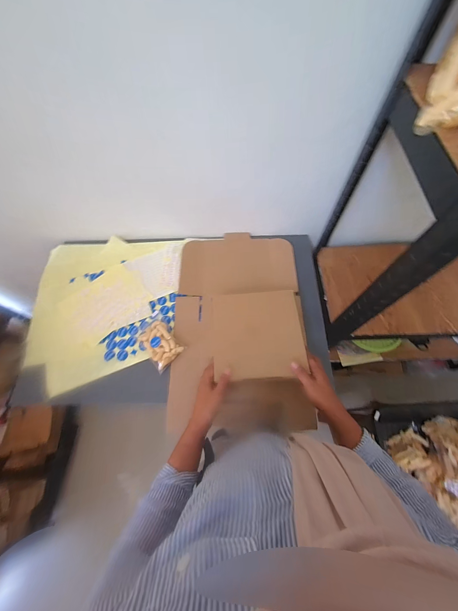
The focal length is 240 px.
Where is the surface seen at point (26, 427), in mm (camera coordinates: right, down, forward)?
(-954, 574, 1132)

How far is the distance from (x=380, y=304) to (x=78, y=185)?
5.056 ft

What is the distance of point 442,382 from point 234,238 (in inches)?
52.96

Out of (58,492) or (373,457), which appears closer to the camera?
(373,457)

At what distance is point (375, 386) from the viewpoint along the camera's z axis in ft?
4.229

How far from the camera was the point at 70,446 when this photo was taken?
4.026 ft

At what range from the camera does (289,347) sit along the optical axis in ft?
1.986

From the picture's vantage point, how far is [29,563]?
1.085m

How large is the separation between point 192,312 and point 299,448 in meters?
0.436

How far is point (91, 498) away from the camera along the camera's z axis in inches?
51.85

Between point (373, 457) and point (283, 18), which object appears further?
point (283, 18)

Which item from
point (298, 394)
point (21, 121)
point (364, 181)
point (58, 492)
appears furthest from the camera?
point (58, 492)

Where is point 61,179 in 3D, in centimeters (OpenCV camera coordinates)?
(-87.1, -65.1, 124.9)

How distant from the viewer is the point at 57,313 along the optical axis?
68.4cm

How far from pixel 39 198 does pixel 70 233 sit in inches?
8.71

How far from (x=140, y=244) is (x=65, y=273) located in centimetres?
23.9

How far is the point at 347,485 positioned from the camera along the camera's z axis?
0.253m

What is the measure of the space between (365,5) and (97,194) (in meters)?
1.361

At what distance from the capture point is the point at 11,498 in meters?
0.991

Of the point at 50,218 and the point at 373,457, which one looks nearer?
the point at 373,457

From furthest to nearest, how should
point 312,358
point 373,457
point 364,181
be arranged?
point 364,181, point 312,358, point 373,457

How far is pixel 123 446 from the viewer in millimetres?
1455

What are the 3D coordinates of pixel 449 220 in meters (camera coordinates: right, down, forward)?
(0.264, -0.102, 0.290)
